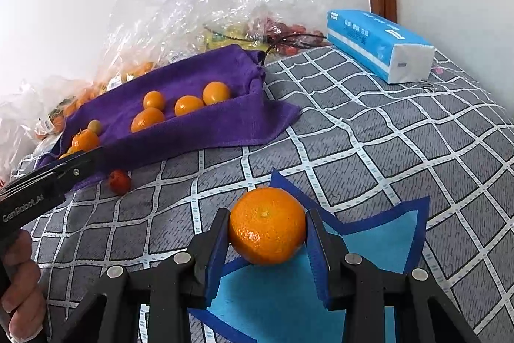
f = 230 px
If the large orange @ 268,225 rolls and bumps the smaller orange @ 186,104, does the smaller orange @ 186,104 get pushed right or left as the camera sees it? left
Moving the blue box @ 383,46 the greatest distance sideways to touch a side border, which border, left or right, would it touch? left
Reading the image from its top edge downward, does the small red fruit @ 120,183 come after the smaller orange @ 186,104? yes
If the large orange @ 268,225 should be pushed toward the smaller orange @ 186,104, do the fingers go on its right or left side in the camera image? right
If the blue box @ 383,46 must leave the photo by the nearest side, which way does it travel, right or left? right
